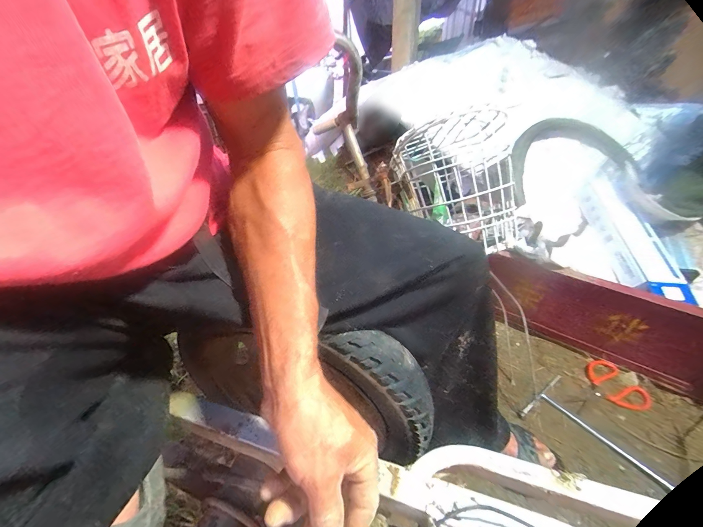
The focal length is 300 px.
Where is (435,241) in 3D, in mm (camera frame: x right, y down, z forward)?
(109, -29, 386)

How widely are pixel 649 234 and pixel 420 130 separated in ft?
2.371

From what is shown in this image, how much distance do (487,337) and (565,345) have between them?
0.621m

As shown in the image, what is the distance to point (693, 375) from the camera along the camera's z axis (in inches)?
29.27

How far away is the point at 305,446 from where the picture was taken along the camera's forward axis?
213mm

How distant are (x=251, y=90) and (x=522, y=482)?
0.423 m

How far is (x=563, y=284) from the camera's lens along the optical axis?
2.663 ft

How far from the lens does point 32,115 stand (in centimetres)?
11.4

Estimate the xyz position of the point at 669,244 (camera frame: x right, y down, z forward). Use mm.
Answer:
(912, -54, 857)

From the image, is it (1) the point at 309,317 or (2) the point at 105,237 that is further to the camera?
(1) the point at 309,317

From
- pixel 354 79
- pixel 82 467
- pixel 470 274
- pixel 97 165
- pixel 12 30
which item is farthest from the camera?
pixel 354 79

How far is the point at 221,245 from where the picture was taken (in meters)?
0.320

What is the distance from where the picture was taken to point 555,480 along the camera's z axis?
284 mm

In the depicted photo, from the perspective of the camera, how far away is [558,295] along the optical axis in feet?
2.745

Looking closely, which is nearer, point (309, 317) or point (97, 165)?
point (97, 165)

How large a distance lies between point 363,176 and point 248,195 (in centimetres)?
43.2

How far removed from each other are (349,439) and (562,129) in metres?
1.404

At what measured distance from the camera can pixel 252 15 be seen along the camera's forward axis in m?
0.197

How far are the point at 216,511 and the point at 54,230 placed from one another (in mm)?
388

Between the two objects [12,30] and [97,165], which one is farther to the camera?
[97,165]

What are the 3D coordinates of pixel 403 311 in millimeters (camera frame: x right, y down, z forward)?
(66, 61, 380)

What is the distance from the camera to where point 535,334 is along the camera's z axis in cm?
94.6

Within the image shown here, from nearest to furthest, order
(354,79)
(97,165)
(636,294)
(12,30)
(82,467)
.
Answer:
(12,30) < (97,165) < (82,467) < (354,79) < (636,294)
